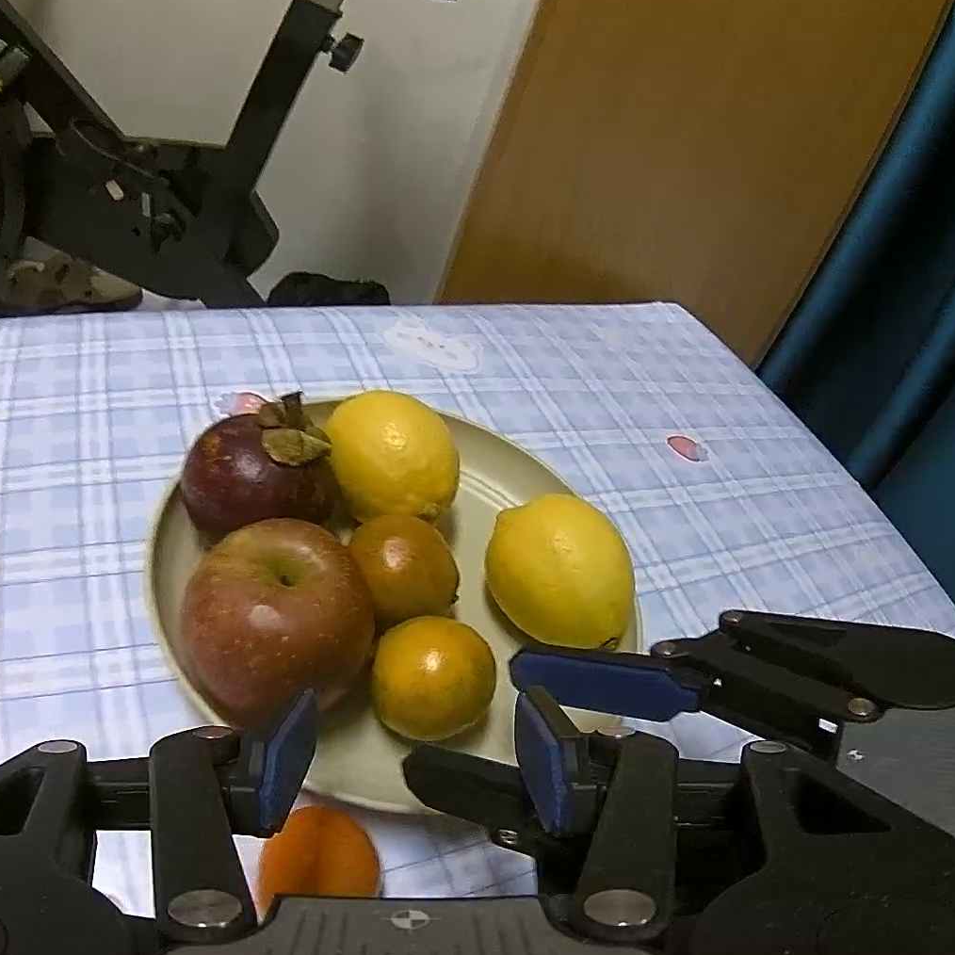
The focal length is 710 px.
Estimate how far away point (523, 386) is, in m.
0.409
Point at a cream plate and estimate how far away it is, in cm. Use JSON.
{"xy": [520, 473], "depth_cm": 31.8}
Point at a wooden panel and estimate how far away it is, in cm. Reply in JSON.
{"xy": [689, 105], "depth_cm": 43.9}
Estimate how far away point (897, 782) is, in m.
0.120
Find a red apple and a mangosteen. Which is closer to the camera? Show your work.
Red apple: at (275, 619), depth ≈ 19.5 cm
Mangosteen: at (251, 477), depth ≈ 23.4 cm
Depths: 19.5 < 23.4
Closer: red apple
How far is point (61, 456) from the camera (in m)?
0.285
